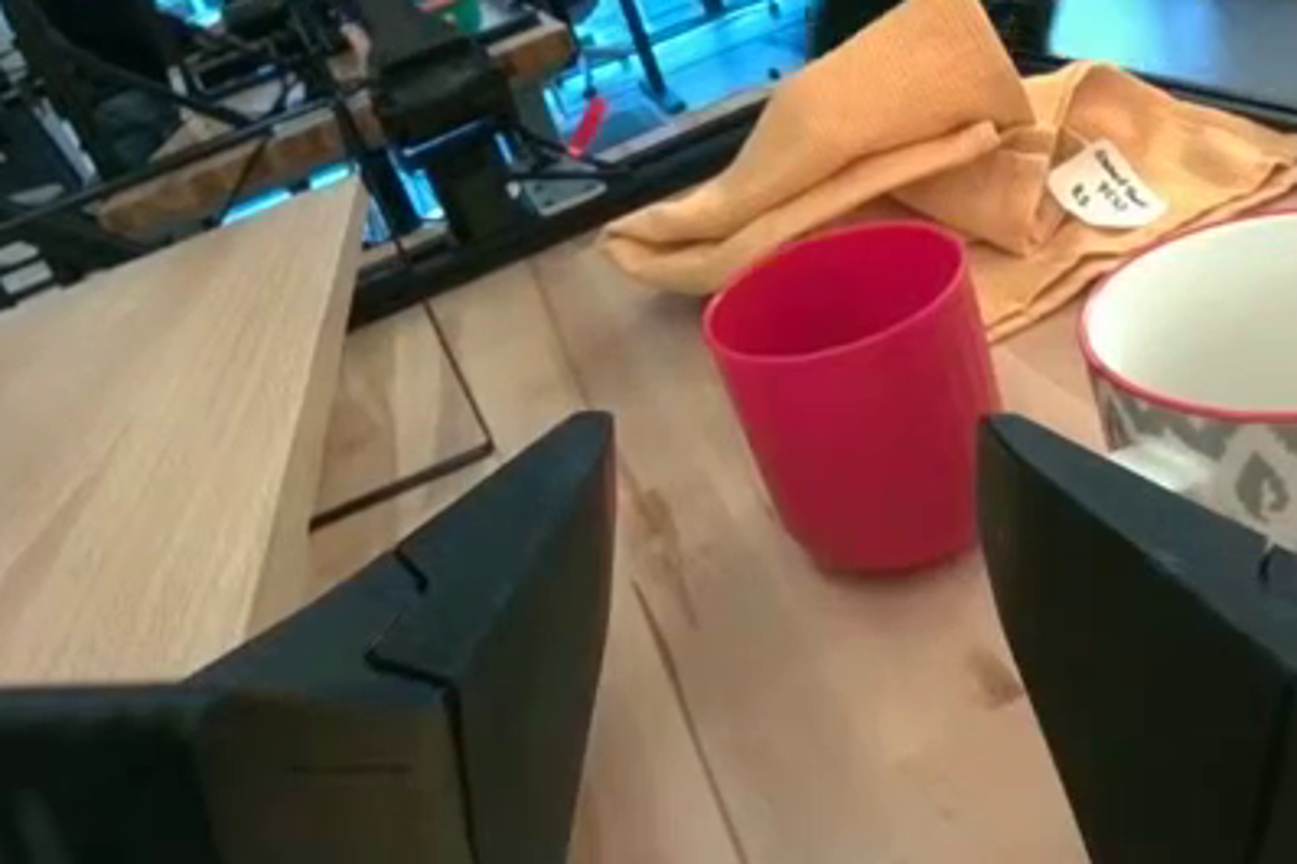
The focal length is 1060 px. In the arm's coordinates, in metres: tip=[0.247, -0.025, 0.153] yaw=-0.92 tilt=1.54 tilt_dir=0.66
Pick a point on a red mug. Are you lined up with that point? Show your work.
Red mug: at (858, 392)
Spot straight below the gripper: below the picture
Gap right in the picture ≈ -0.001 m
Gap up in the picture ≈ 0.173 m
Picture right, in the arm's axes = (cos(yaw), sin(yaw)) = (cos(-0.92), sin(-0.92)) = (0.606, -0.796)
Picture up, in the arm's axes = (-sin(yaw), cos(yaw)) = (0.796, 0.606)
Move = gap right · picture right + gap up · picture up = -0.001 · (0.606, -0.796) + 0.173 · (0.796, 0.606) = (0.137, 0.106) m
Target = tip + move = (0.247, -0.025) + (0.137, 0.106) = (0.384, 0.081) m
Length of the move = √(0.137² + 0.106²) = 0.173 m
Lined up (within 0.02 m)? 0.173 ≥ 0.02, so no
